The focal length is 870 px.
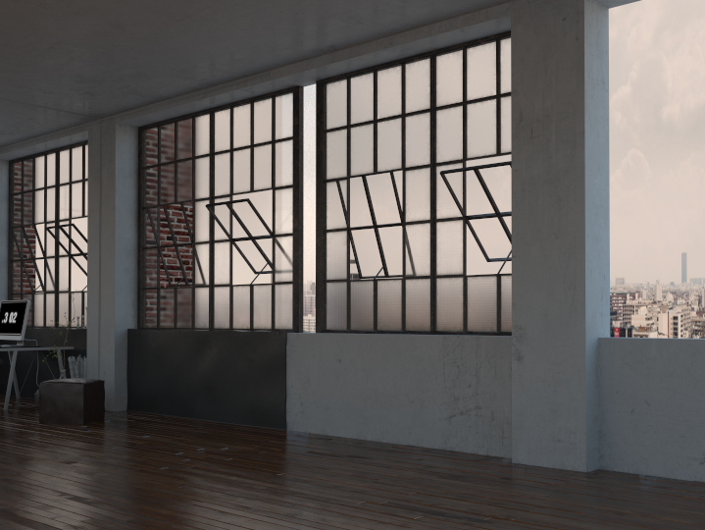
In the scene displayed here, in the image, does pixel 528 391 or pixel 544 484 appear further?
pixel 528 391

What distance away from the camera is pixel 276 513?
4441 millimetres

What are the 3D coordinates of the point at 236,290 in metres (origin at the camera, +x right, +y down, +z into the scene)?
(-1.15, 0.25, 8.61)

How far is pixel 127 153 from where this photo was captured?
9.70m

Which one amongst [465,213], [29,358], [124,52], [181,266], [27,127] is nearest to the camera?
[465,213]

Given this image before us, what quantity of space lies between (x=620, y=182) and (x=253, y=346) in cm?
2916

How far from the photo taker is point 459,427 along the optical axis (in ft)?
21.7

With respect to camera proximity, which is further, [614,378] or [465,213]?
[465,213]

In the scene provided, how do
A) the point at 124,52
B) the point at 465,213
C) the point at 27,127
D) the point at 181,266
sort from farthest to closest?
the point at 27,127
the point at 181,266
the point at 124,52
the point at 465,213

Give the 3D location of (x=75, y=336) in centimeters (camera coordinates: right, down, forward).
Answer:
(-332, 85, 1031)

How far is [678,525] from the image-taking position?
13.9ft

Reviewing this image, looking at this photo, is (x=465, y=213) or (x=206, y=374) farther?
(x=206, y=374)

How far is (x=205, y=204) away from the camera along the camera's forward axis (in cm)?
901

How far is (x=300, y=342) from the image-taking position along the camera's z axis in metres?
7.79

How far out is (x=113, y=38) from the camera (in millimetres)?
7047

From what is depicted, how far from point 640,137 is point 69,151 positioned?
27.8 m

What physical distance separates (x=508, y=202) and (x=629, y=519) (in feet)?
9.11

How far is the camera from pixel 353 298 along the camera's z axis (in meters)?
7.58

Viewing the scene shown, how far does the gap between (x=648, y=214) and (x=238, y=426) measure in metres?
28.8

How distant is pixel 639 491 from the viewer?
5085 mm

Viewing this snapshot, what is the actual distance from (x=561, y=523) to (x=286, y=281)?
4374 mm

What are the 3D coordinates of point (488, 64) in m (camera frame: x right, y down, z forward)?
(1.04, -1.53, 6.77)

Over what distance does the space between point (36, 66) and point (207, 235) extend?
229 centimetres
